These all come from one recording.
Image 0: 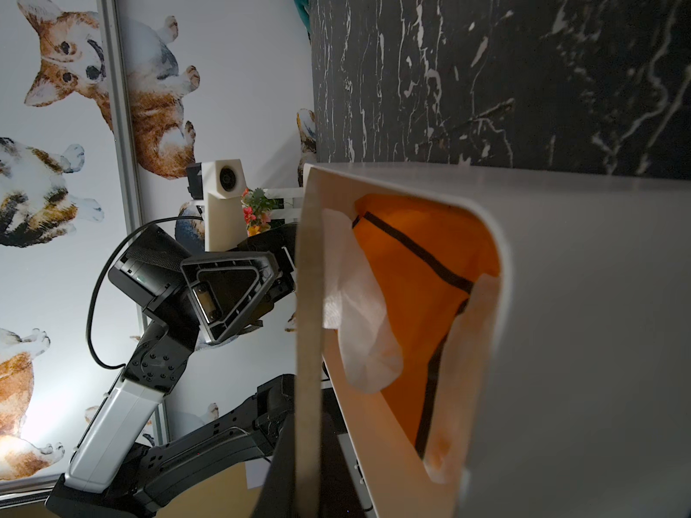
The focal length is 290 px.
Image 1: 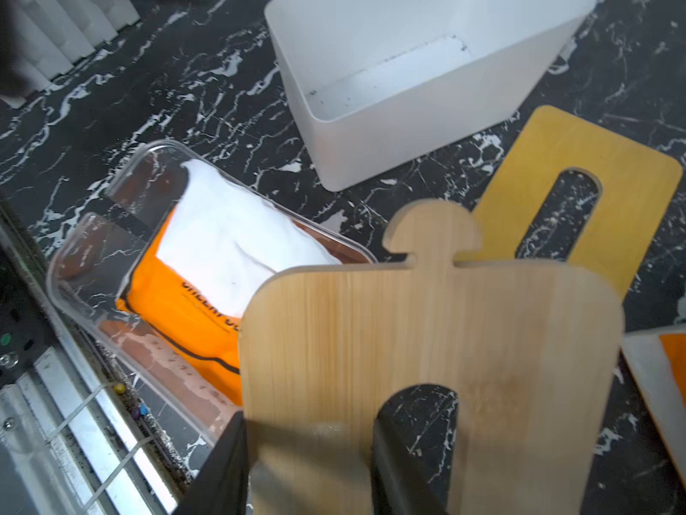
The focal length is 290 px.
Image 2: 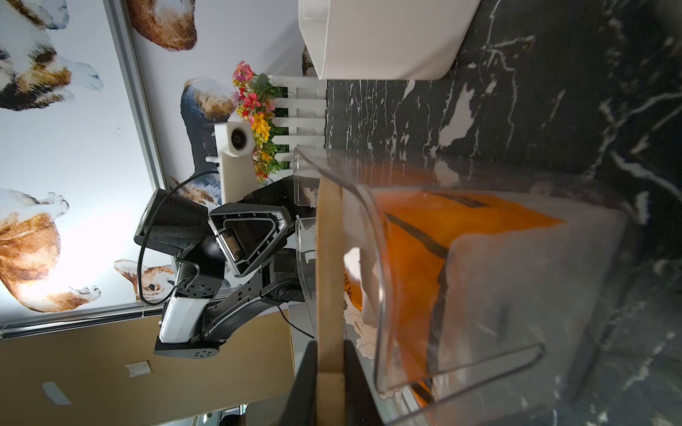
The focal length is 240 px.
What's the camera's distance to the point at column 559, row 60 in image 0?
about 0.141 m
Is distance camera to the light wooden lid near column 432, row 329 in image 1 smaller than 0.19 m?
yes
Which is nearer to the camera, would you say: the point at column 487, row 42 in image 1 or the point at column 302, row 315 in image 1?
the point at column 302, row 315 in image 1
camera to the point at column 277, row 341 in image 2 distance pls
about 1.092 m
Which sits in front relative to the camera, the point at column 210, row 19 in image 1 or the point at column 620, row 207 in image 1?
the point at column 620, row 207 in image 1
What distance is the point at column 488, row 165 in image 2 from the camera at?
about 0.142 m
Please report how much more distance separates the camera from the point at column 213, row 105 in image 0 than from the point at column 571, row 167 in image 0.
about 0.487 m
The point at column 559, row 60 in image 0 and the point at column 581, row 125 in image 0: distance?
about 0.030 m
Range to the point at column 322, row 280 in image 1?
about 0.094 m
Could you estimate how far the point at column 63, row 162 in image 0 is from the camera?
about 0.555 m
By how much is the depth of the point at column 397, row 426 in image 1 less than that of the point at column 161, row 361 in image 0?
0.090 m
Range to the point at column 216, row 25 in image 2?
about 0.538 m
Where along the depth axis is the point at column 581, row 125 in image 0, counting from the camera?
about 0.134 m
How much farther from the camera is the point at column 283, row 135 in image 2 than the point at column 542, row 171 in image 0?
0.392 m
